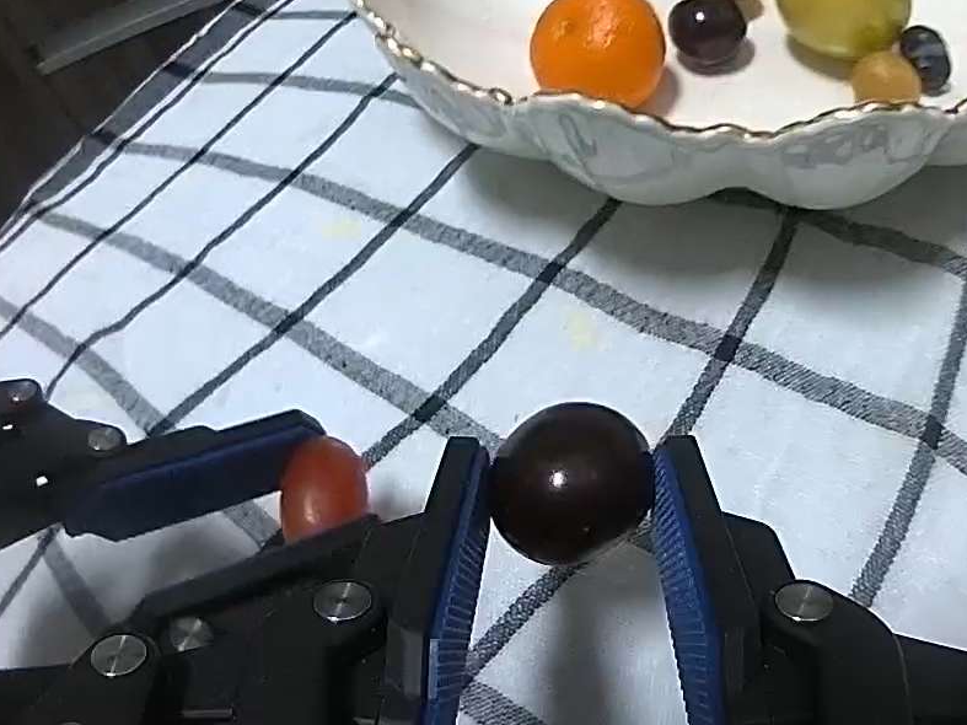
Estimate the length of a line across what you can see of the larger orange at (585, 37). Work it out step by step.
Physical size ≈ 4.3 cm
Opposite edges: (535, 27), (665, 53)
Size in the image = √((665 − 535)² + (53 − 27)²) = 133 px
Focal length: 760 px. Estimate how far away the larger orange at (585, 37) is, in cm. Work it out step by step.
Depth = focal length × physical size ÷ size in the image = 760 × 4.3 ÷ 133 = 24.6 cm
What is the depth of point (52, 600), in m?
0.169
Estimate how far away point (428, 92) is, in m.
0.202
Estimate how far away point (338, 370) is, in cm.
21.5
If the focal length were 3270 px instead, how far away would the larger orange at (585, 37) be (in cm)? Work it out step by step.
Depth = focal length × physical size ÷ size in the image = 3270 × 4.3 ÷ 133 = 105.7 cm
